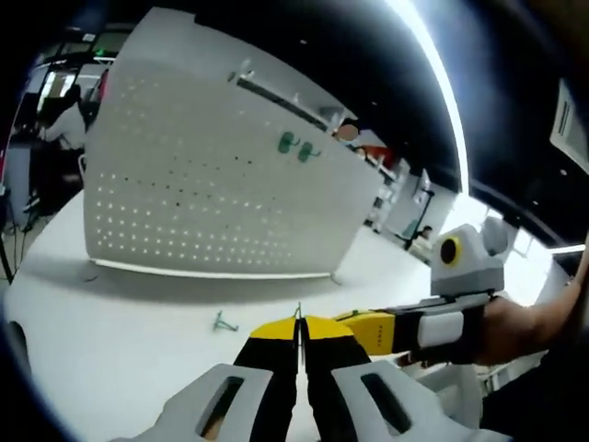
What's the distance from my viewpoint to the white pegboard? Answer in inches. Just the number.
11

